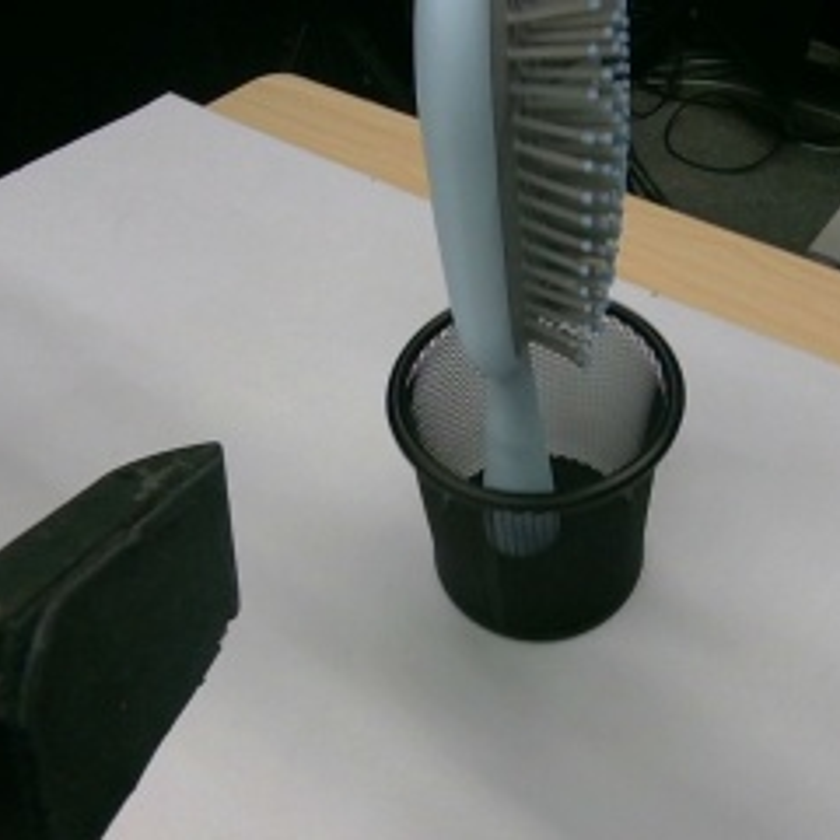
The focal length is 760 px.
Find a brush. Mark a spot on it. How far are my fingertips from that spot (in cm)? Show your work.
Where the fingertips would meet: at (594, 463), depth ~ 11.2 cm
Brush: at (523, 61), depth ~ 15.7 cm
Ahead = object depth - fingertip depth = 15.7 - 11.2 = 4.5 cm
Right of the fingertips ~ -1.1 cm
Down from the fingertips ~ -8.0 cm
Straight-line distance = sqrt(ahead**2 + right**2 + down**2) = sqrt(4.5**2 + (-1.1)**2 + (-8.0)**2) = 9.2 cm
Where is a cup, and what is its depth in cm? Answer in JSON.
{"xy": [537, 596], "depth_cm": 25.5}
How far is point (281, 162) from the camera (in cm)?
49.0
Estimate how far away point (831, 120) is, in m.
1.73
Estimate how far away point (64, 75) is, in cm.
113.7
